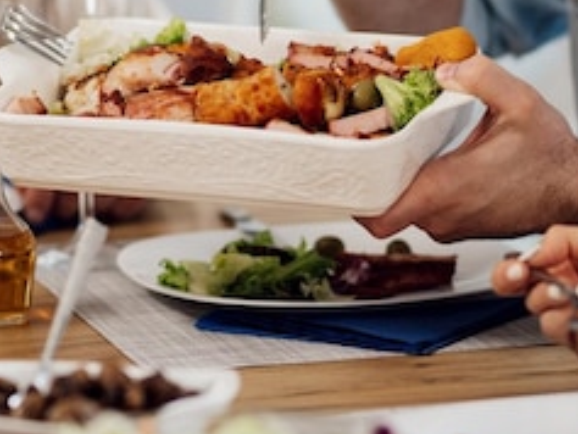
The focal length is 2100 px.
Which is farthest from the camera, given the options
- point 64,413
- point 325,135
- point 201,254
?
point 201,254

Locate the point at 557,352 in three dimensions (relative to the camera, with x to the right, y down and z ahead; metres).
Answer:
(0.24, 0.12, 1.93)

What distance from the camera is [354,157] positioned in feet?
5.91

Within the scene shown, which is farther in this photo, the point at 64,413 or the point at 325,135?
the point at 325,135

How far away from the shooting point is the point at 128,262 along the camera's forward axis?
7.21 ft

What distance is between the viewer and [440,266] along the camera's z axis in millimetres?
2101

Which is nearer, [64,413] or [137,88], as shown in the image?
[64,413]

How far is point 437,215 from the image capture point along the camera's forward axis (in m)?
1.99

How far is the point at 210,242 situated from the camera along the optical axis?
229cm

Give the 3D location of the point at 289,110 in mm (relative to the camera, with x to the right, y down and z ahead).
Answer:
(0, -95, 1888)

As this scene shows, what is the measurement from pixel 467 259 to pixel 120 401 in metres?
0.86

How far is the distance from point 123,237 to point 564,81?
6.64 feet

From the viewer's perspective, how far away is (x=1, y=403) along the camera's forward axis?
1.44 meters

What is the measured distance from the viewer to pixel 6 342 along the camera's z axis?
1945 millimetres

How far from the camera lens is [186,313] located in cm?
207

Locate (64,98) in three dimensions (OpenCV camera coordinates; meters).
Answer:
(-0.21, -0.11, 1.98)

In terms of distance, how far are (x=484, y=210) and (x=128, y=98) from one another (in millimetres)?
367

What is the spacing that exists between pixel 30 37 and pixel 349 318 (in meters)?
0.44

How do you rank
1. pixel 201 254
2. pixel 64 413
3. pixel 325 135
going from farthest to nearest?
pixel 201 254 > pixel 325 135 > pixel 64 413

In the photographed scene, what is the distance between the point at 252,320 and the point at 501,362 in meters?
0.26

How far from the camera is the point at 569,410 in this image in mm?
1652

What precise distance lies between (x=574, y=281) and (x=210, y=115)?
348 mm
